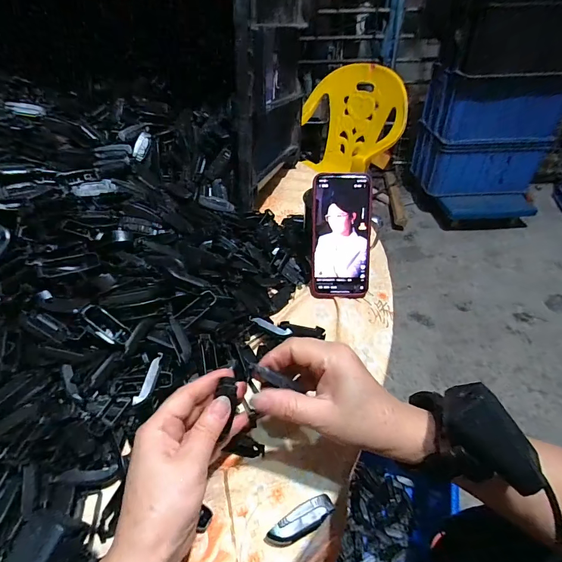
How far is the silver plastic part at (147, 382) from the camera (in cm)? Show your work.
Edge pixels: (161, 353), (135, 405)
Physical size ~ 5.5 cm
Size in the image = sqrt((161 - 135)**2 + (405 - 353)**2) = 58 px
Focal length ~ 350 px
Depth = focal length * physical size / size in the image = 350 * 5.5 / 58 = 33.2 cm
